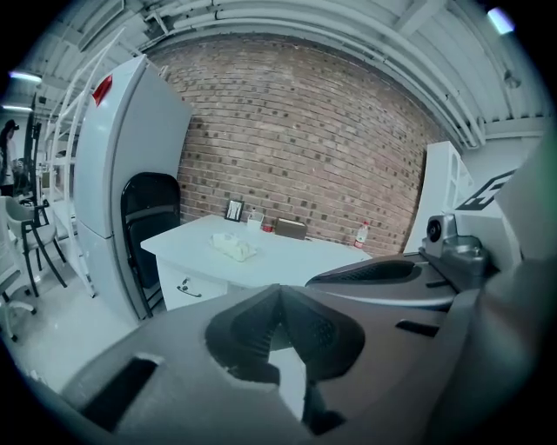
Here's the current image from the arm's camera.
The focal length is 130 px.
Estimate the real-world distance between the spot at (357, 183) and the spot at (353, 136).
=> 37.8 cm.
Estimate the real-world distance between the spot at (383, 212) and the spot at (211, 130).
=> 153.3 cm.
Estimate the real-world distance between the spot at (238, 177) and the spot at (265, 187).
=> 20.4 cm.
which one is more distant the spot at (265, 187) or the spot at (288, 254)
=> The spot at (265, 187).
